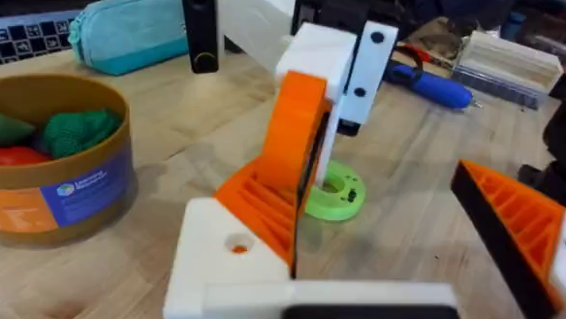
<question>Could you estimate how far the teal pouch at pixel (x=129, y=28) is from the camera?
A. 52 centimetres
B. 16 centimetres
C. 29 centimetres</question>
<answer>A.</answer>
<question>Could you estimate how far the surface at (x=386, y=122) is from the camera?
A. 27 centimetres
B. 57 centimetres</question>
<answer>B.</answer>
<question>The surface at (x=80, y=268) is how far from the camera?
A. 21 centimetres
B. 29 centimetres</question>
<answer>B.</answer>
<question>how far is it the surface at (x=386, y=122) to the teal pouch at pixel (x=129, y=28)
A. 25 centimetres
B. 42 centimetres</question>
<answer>B.</answer>
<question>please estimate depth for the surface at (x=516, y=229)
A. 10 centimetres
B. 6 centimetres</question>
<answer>A.</answer>
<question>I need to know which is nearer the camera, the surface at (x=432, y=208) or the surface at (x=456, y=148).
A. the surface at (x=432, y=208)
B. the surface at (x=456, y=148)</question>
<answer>A.</answer>
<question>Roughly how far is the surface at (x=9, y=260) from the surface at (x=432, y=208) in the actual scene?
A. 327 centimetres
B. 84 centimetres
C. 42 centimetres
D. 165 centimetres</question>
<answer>C.</answer>
